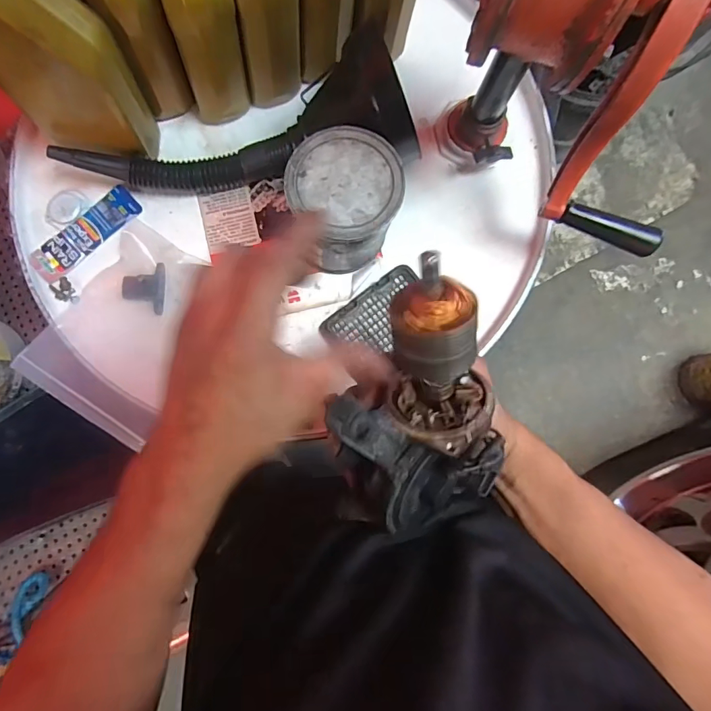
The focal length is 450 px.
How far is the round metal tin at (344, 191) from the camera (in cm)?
42.9
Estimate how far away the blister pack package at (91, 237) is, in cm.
48.8
